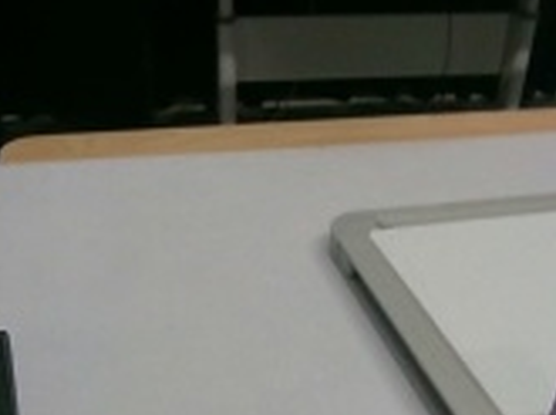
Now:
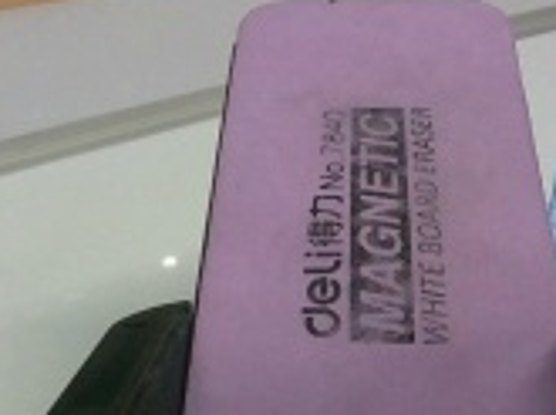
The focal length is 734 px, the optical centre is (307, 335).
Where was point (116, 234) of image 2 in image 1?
[523, 263]
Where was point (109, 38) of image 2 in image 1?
[483, 161]
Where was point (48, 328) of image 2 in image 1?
[489, 306]
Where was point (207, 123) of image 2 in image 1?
out of view
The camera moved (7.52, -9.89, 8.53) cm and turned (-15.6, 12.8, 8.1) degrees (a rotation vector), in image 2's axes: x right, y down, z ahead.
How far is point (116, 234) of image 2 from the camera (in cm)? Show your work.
Match in image 1: (523, 263)
Lens distortion: small
With the camera's turn undone = (523, 263) rotated by (15.6, -12.8, -8.1) degrees = (335, 37)
Shift in x = 335 - 116 = 219 px
Pixels from centre = 335 - 307 = 28 px
Depth = (focal length × move right - pixels from centre × move ahead) / shift = (734 × 7.52 - 28 × 8.53) / 219 = (5519.68 - 238.84) / 219 = 5280.84 / 219 = 24.1 cm
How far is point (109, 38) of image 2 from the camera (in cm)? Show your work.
Match in image 1: (483, 161)
Lens distortion: small
With the camera's turn undone = (483, 161) rotated by (15.6, -12.8, -8.1) degrees = (282, -77)
Shift in x = 282 - 109 = 173 px
Pixels from centre = 282 - 307 = -25 px
Depth = (focal length × move right - pixels from centre × move ahead) / shift = (734 × 7.52 - (-25) × 8.53) / 173 = (5519.68 - (-213.25)) / 173 = 5732.93 / 173 = 33.1 cm
